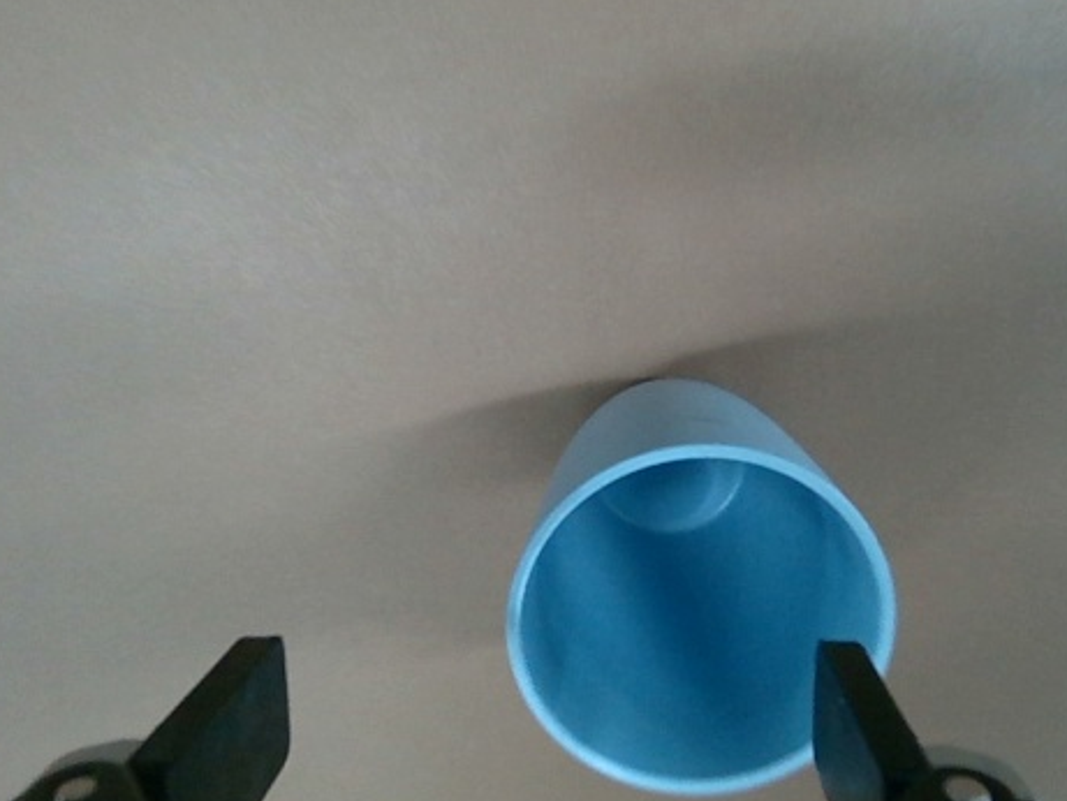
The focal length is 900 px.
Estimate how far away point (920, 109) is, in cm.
25.2
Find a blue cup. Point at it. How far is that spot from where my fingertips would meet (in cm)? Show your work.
Where the fingertips would meet: at (550, 694), depth: about 16.4 cm
Blue cup: at (688, 566), depth: about 26.0 cm
Ahead = object depth - fingertip depth = 26.0 - 16.4 = 9.6 cm
Right of the fingertips: about 3.4 cm
Down from the fingertips: about -0.1 cm
Distance = sqrt(ahead^2 + right^2 + down^2) = sqrt(9.6^2 + 3.4^2 + (-0.1)^2) = 10.2 cm
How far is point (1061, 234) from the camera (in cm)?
26.0
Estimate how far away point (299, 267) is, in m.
0.26
